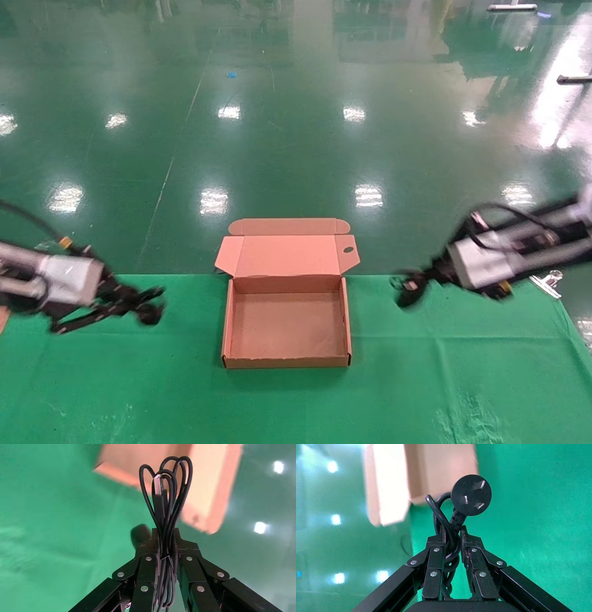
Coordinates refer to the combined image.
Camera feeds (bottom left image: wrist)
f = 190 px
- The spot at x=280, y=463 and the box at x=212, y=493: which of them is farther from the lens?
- The spot at x=280, y=463
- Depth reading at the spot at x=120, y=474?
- 38.3 centimetres
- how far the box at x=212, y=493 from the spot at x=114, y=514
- 27.6 centimetres
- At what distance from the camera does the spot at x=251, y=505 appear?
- 60.4 centimetres
